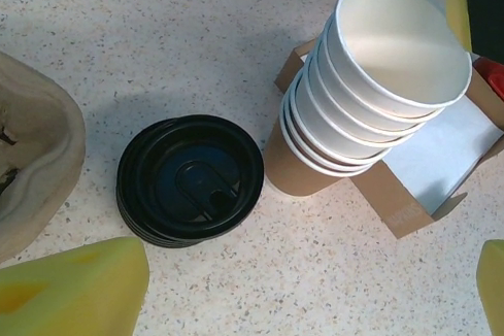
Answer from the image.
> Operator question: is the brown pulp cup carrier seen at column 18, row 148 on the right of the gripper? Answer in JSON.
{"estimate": false}
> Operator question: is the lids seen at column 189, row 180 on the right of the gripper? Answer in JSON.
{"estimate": false}
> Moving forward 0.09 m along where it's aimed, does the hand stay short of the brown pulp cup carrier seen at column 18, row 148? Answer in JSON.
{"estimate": true}
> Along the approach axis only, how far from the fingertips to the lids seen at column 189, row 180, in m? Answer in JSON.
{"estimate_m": 0.161}
